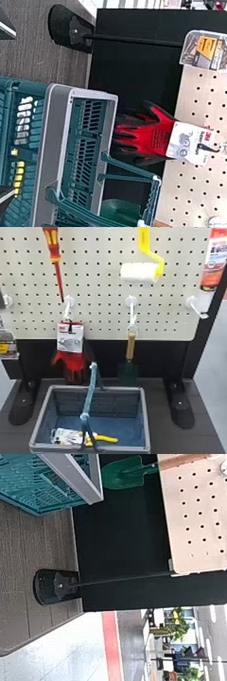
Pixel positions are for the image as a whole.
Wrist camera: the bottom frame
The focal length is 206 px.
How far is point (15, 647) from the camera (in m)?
0.354
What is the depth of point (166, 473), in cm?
46.5
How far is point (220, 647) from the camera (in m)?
2.942
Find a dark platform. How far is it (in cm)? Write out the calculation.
Pixel: (11, 558)
Edge pixels: (18, 511), (25, 644)
Span in the image = sqrt((25 - 18)^2 + (644 - 511)^2) = 133 px
Physical span ≈ 25.4 cm
Depth = focal length * physical span / span in the image = 206 * 25.4 / 133 = 39.3 cm
